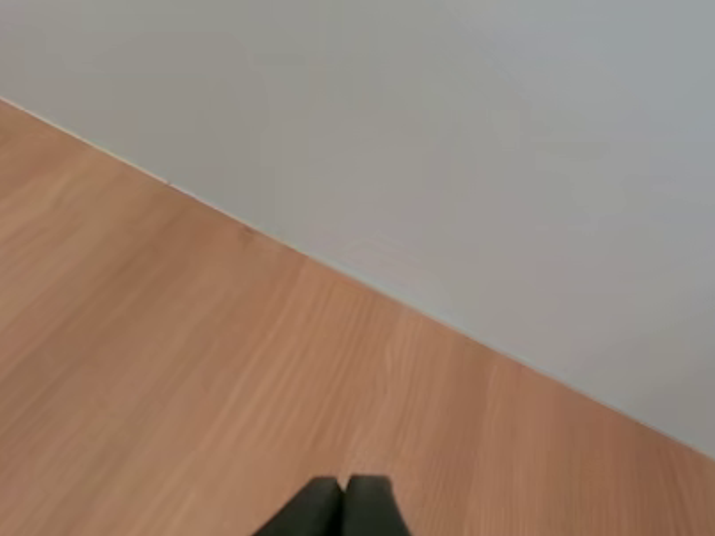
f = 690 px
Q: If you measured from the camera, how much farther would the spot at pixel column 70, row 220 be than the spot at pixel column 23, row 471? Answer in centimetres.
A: 14.2 centimeters.
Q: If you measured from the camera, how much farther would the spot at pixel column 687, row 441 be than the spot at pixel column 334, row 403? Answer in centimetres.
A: 10.3 centimeters.
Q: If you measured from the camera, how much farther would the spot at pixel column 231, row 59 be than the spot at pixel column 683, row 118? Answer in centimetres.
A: 6.4 centimeters.
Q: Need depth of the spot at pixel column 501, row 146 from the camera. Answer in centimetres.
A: 45.8 centimeters.
